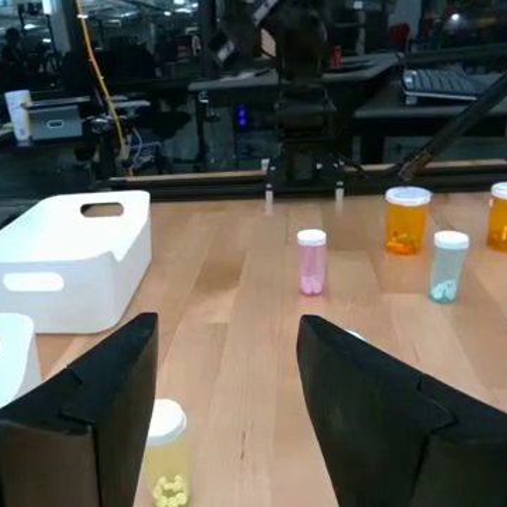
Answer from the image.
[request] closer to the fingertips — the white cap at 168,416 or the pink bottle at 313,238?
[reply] The white cap
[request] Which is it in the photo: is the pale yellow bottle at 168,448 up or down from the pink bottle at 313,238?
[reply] Down
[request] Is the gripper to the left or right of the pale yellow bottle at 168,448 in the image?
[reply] Right
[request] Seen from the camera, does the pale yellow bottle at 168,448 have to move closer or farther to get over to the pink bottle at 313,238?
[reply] Farther
